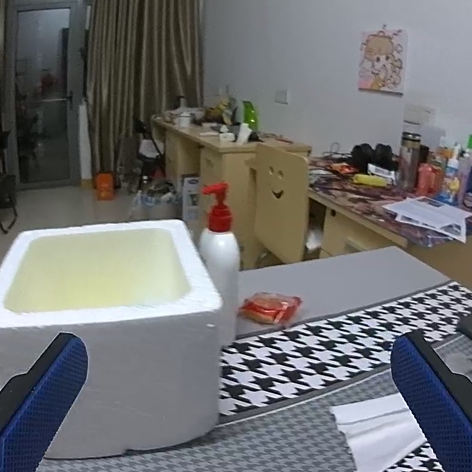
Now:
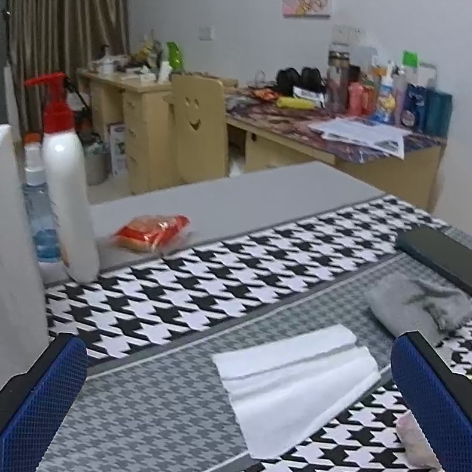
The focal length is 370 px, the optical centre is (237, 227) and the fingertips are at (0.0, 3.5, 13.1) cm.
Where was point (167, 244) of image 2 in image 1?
[288, 320]
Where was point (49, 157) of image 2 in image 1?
[213, 250]
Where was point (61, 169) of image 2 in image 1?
[223, 261]
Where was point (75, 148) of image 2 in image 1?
[235, 244]
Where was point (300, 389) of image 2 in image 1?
[390, 432]
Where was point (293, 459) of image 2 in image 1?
out of view
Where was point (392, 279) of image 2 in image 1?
[453, 356]
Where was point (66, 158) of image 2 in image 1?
[228, 253]
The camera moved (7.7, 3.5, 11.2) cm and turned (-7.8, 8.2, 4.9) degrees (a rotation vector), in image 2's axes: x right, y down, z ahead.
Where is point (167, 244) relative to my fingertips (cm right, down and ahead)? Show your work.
Match in image 1: (288, 320)
Lens distortion: small
Without the rotation = (288, 320) rotated by (7.8, -8.2, -4.9) degrees = (240, 265)
Shift in x = 240 − 167 = 73 px
Pixels from centre = 240 − 237 = 3 px
Depth = (focal length × move right − pixels from centre × move ahead) / shift = (370 × 7.7 − 3 × 11.2) / 73 = (2849 − 33.6) / 73 = 2815.4 / 73 = 38.6 cm
Right of the camera = (x − centre x) × depth / focal length = (167 − 237) × 38.6 / 370 = -7.3 cm
Down from the camera = (y − centre y) × depth / focal length = (244 − 227) × 38.6 / 370 = 1.8 cm
From the fingertips = (right, down, depth) − fingertips = (-7.3, 1.8, 38.6) − (0.0, 3.5, 13.1) = (-7.3, -1.7, 25.5) cm
Would closing now pinch that exact spot? no
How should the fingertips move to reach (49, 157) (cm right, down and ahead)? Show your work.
Match in image 1: (213, 250)
Lens distortion: too large to triangulate
Depth ≈ 27.9 cm
Right of the camera ≈ -15.8 cm
Down from the camera ≈ -5.9 cm
From the fingertips = (right, down, depth) − fingertips = (-15.8, -5.9, 27.9) − (0.0, 3.5, 13.1) = (-15.8, -9.4, 14.8) cm
Would closing now pinch that exact spot? no
